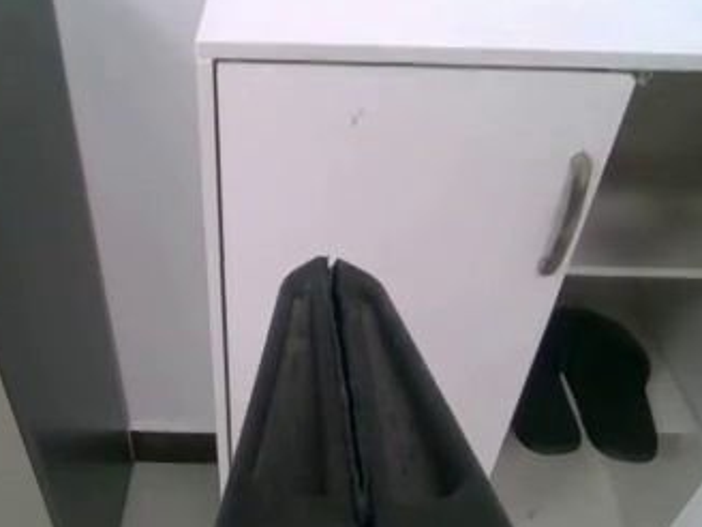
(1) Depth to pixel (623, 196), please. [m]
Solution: 0.669 meters
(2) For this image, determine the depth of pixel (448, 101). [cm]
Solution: 41.5 centimeters
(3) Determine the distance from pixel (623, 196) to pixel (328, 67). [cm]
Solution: 37.4 centimeters
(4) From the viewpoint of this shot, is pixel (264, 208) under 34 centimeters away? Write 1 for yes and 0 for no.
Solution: 0
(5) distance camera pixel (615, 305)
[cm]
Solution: 84.2 centimeters
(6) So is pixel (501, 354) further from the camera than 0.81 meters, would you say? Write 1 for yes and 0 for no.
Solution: 0
